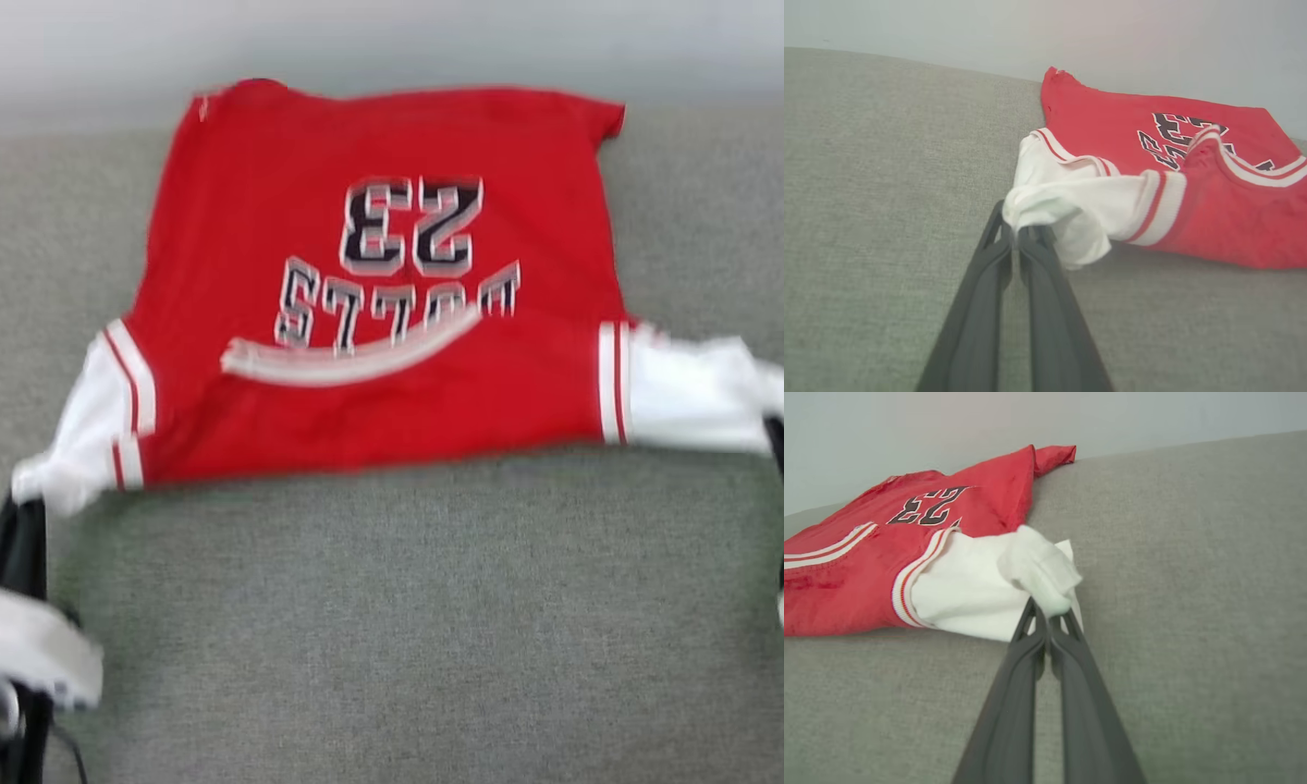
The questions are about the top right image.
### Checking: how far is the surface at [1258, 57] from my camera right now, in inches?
20.7 inches.

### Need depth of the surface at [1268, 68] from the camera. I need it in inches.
21.4 inches.

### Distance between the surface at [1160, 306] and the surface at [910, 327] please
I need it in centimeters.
13.8 centimeters.

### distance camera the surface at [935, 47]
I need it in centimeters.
47.1 centimeters.

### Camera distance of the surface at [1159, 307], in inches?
6.4 inches.

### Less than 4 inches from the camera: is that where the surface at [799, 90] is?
No.

